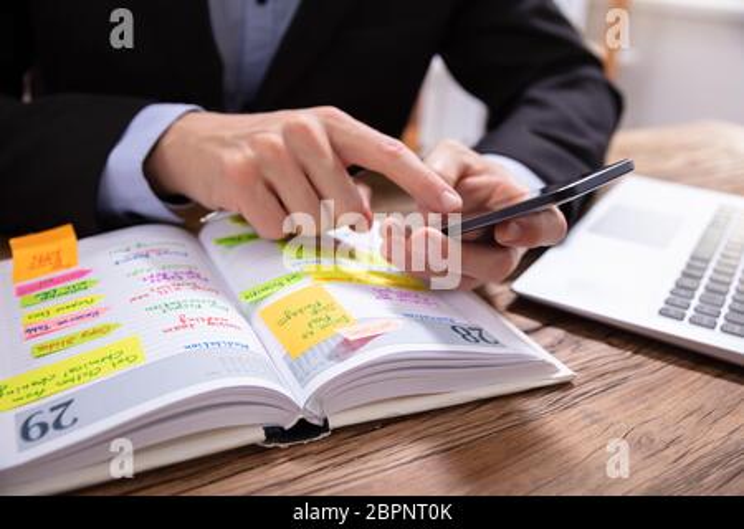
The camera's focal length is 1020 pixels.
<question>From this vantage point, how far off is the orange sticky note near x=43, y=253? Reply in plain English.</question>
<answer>Looking through the camera, the orange sticky note near x=43, y=253 is about 25.3 inches away.</answer>
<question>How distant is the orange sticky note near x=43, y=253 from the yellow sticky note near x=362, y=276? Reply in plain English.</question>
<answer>The estimated distance from the orange sticky note near x=43, y=253 to the yellow sticky note near x=362, y=276 is 8.0 inches.</answer>
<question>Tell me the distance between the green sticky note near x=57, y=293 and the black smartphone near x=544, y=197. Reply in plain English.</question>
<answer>From the green sticky note near x=57, y=293 to the black smartphone near x=544, y=197 it is 11.3 inches.</answer>
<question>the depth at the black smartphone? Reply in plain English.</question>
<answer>In this image, the depth of the black smartphone is roughly 22.3 inches.</answer>
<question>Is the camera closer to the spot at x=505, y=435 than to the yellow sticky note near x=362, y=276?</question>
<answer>yes</answer>
